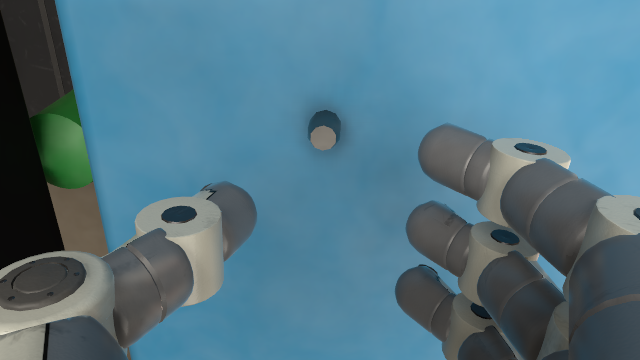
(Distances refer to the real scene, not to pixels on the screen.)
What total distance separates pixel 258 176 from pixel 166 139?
0.051 m

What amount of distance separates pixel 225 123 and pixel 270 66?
0.122 feet

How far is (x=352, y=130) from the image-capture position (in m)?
0.204

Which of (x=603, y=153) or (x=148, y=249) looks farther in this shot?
(x=603, y=153)

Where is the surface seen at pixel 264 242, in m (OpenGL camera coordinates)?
(-0.032, -0.036, -0.237)

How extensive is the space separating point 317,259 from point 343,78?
10.5cm

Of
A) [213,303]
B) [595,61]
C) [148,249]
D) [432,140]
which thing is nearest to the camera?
[148,249]

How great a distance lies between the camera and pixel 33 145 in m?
0.325

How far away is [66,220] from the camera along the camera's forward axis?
3.762ft

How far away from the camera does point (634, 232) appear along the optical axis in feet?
0.256

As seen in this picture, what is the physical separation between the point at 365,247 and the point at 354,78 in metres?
0.096

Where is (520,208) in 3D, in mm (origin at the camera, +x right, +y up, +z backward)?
(52, -7, -107)

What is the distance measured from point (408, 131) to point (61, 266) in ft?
0.507

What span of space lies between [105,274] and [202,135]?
12.0cm

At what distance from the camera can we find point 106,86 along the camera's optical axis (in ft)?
0.664

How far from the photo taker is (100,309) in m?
0.094

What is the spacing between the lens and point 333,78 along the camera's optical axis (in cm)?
19.4

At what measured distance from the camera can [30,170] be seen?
32.3 cm

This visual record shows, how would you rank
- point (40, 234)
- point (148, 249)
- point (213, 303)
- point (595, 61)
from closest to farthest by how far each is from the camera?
point (148, 249), point (595, 61), point (213, 303), point (40, 234)

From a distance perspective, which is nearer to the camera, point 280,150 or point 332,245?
point 280,150

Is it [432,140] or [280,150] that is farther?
[280,150]

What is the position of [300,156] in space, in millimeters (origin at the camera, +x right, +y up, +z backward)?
(-10, 12, -212)

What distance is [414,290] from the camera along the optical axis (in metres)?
0.160
